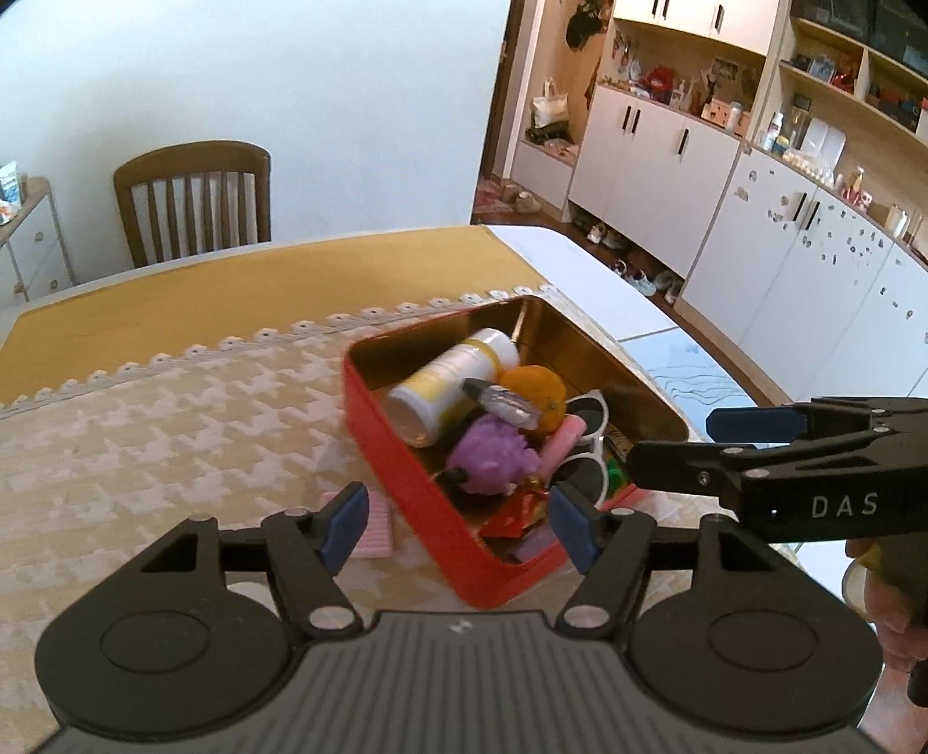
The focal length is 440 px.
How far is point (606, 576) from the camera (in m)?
0.071
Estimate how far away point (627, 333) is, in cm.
46.3
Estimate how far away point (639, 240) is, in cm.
213.0
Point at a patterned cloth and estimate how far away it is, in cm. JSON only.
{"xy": [236, 435], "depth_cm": 28.8}
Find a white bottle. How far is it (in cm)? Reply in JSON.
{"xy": [423, 406], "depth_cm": 27.0}
